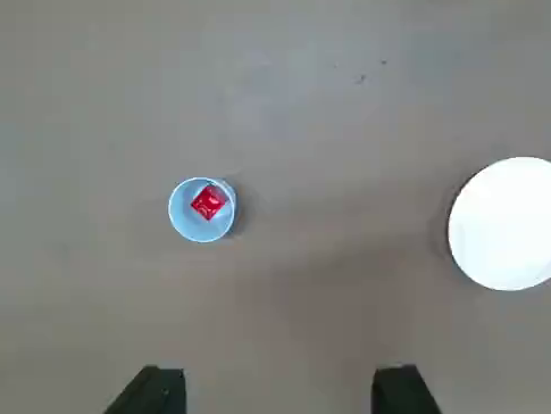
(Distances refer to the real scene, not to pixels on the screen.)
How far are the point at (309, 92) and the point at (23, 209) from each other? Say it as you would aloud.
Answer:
forty-one centimetres
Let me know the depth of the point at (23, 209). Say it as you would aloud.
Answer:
sixty-two centimetres
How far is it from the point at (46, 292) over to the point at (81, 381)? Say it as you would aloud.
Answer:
fourteen centimetres
